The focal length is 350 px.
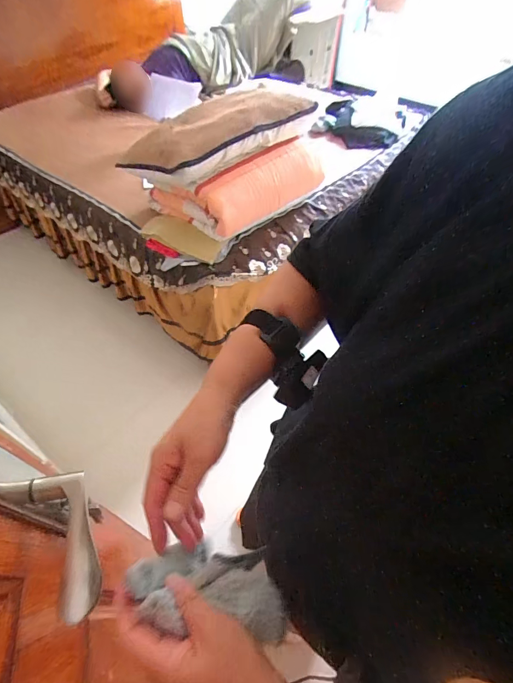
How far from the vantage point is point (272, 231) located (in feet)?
4.621

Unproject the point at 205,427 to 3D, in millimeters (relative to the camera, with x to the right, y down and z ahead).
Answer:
(-47, 79, 299)

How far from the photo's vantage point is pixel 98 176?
1.482 meters

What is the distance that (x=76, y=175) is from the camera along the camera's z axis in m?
1.501

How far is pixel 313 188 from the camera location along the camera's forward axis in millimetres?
1498

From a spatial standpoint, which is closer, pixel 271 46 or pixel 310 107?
pixel 310 107

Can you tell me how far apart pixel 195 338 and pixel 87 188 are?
0.758 m

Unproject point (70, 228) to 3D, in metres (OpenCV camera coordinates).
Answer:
(-0.861, -0.501, 1.621)

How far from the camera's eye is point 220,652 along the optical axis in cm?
21.5

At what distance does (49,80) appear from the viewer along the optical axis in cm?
213.4

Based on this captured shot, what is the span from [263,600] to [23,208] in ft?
7.668

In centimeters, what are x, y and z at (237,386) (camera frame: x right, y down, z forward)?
(-1.9, 4.5, 32.3)

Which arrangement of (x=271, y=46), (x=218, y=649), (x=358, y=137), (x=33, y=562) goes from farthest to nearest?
(x=271, y=46), (x=358, y=137), (x=33, y=562), (x=218, y=649)

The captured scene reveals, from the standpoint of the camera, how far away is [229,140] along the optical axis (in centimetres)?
115.1

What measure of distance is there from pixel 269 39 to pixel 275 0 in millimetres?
189

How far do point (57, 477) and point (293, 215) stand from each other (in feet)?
4.407

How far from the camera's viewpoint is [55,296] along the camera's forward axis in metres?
1.638

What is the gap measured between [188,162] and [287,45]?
1623 millimetres

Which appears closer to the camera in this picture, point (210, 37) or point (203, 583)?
point (203, 583)

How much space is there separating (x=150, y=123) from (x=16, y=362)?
141.2 cm

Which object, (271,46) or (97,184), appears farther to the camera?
(271,46)

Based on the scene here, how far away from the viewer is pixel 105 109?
6.594 feet

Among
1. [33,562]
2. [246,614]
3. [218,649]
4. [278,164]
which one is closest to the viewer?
[218,649]
